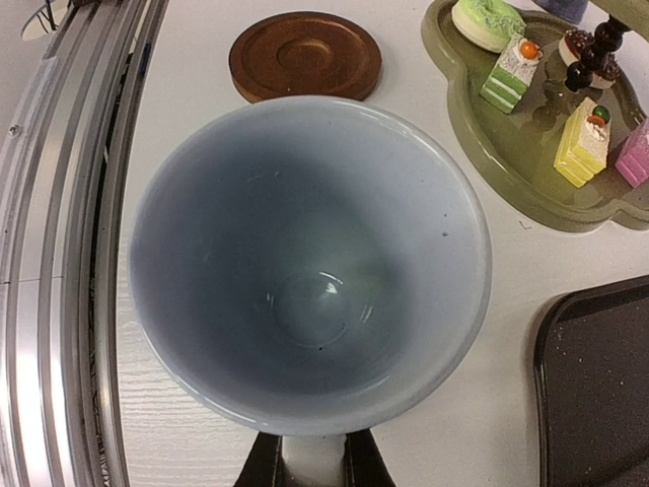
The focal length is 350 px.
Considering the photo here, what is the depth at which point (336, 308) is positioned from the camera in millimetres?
149

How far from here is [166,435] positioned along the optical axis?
15.0 centimetres

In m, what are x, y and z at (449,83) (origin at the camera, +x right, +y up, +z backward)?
(0.096, 0.117, -0.224)

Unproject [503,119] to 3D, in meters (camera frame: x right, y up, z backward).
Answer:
(0.135, 0.091, -0.218)

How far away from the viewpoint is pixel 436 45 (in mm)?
230

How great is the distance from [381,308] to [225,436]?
104 millimetres

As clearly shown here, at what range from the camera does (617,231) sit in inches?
7.83

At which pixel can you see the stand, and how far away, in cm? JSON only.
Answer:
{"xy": [453, 113], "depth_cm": 21.3}

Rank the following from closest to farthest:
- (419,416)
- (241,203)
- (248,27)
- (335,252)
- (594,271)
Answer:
1. (241,203)
2. (335,252)
3. (419,416)
4. (594,271)
5. (248,27)

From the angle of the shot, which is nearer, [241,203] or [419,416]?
[241,203]

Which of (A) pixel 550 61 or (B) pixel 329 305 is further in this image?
(A) pixel 550 61

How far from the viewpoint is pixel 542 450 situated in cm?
13.3

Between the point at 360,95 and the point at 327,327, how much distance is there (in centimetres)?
15.2

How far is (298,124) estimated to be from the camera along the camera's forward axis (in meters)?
0.095

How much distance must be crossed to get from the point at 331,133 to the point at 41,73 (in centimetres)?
29.8

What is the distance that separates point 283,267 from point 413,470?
4.86 inches

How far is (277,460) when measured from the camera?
67mm

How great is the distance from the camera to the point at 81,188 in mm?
188
